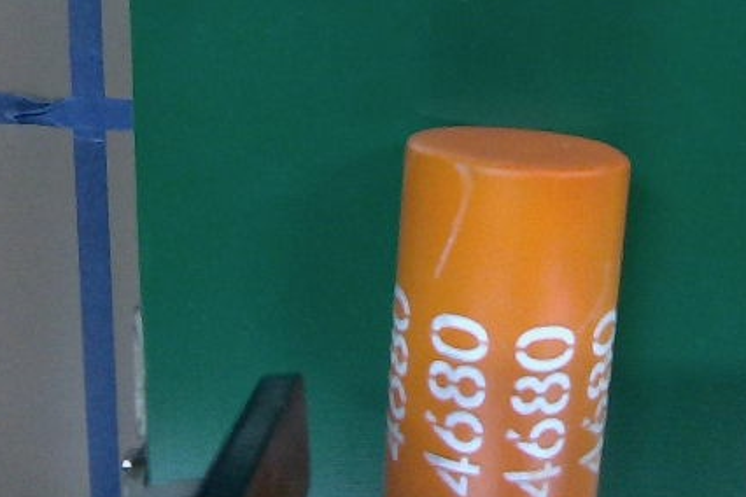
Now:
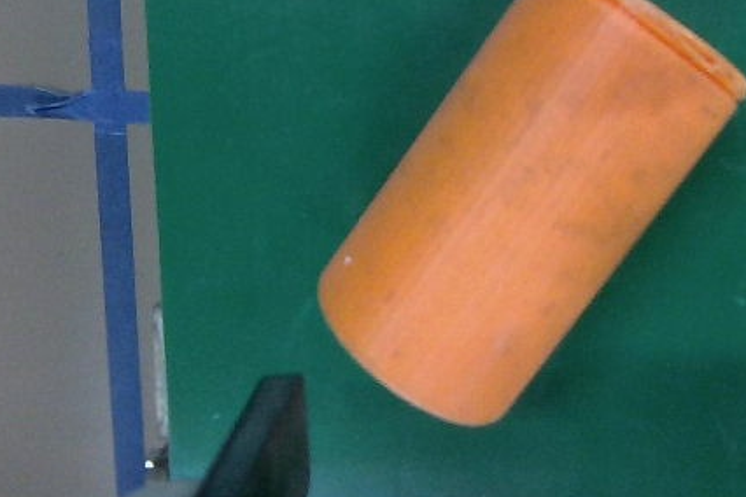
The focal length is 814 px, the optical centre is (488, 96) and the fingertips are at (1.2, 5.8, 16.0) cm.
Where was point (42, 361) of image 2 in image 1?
[18, 364]
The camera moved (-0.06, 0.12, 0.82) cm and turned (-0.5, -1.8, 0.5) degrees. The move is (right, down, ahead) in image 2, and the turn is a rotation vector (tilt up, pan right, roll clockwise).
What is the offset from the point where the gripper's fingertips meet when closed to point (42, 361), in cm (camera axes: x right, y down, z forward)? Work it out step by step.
Same point in image 1: (18, 364)
Lens distortion: small, but the shift is too small to rely on once the turn is undone
Depth by eye: about 26.3 cm
Right of the camera = (x - centre x) * depth / focal length = (42 - 488) * 26.3 / 814 = -14.4 cm
Down from the camera = (y - centre y) * depth / focal length = (361 - 96) * 26.3 / 814 = 8.6 cm
From the fingertips = (right, down, depth) - fingertips = (-14.4, 8.6, 26.3) - (1.2, 5.8, 16.0) = (-15.6, 2.8, 10.3) cm
If I closed now, would that point be between the fingertips? no
